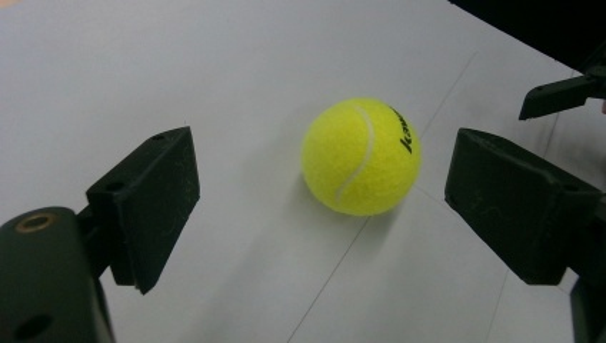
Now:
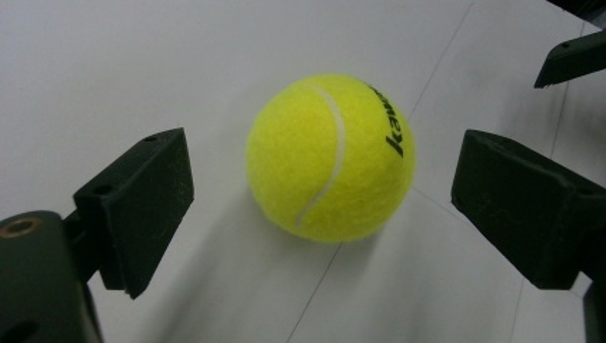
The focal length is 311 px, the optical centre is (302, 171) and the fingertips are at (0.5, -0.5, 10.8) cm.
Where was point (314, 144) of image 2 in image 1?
[353, 140]
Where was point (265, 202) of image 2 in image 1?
[315, 181]
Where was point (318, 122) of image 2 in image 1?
[355, 126]
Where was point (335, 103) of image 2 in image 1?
[367, 115]
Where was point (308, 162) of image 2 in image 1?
[348, 151]
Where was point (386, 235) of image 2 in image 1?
[398, 222]
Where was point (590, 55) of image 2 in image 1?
[559, 97]
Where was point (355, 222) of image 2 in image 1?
[377, 194]
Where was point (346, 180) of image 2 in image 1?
[373, 164]
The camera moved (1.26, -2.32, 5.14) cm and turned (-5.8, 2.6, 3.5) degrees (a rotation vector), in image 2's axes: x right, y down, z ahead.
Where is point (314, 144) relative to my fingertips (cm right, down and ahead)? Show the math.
Same point in image 1: (353, 140)
Lens distortion: small
Corrected for the turn = (353, 140) rotated by (5.8, -2.6, -3.5) degrees = (336, 105)
Disparity in y = 105 − 144 = -39 px
Pixels from centre = 105 − 171 = -66 px
Depth = (focal length × move down − pixels from centre × move ahead) / disparity = (311 × (-2.32) − (-66) × 5.14) / (-39) = (-721.52 − (-339.24)) / (-39) = -382.28 / (-39) = 9.8 cm
Right of the camera = (x − centre x) × depth / focal length = (314 − 302) × 9.8 / 311 = 0.4 cm
Down from the camera = (y − centre y) × depth / focal length = (144 − 171) × 9.8 / 311 = -0.9 cm
Offset = (right, down, depth) − fingertips = (0.4, -0.9, 9.8) − (0.5, -0.5, 10.8) = (-0.1, -0.4, -1.0) cm
Would closing now pinch that exact spot? yes
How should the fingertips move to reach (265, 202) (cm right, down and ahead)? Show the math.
Same point in image 1: (315, 181)
Lens distortion: small
Corrected for the turn = (315, 181) rotated by (5.8, -2.6, -3.5) degrees = (301, 149)
Disparity in y = 149 − 202 = -53 px
Pixels from centre = 149 − 171 = -22 px
Depth = (focal length × move down − pixels from centre × move ahead) / disparity = (311 × (-2.32) − (-22) × 5.14) / (-53) = (-721.52 − (-113.08)) / (-53) = -608.44 / (-53) = 11.5 cm
Right of the camera = (x − centre x) × depth / focal length = (265 − 302) × 11.5 / 311 = -1.4 cm
Down from the camera = (y − centre y) × depth / focal length = (202 − 171) × 11.5 / 311 = 1.1 cm
Offset = (right, down, depth) − fingertips = (-1.4, 1.1, 11.5) − (0.5, -0.5, 10.8) = (-1.9, 1.6, 0.7) cm
Would closing now pinch that exact spot? maybe
